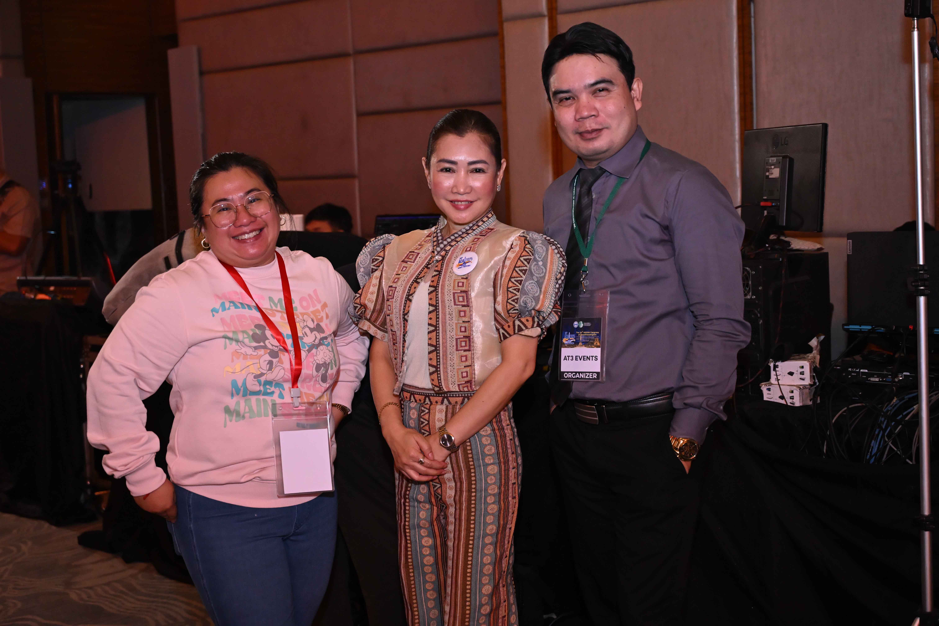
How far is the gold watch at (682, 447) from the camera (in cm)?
252.0
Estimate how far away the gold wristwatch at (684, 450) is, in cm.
252.0
